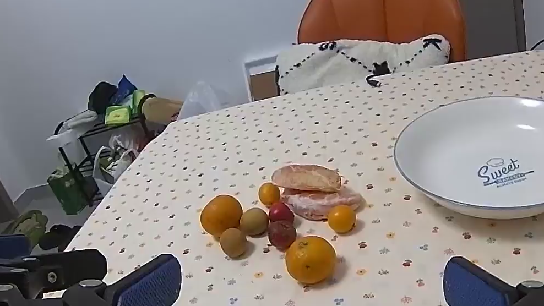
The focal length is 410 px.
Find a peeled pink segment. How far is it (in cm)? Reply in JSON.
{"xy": [309, 205], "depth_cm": 39.1}
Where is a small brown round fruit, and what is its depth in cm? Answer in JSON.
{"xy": [232, 239], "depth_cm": 36.8}
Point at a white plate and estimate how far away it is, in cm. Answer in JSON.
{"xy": [489, 157], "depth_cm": 40.1}
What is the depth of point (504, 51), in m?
1.827
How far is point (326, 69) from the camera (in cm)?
104.5
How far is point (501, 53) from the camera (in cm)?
183.1
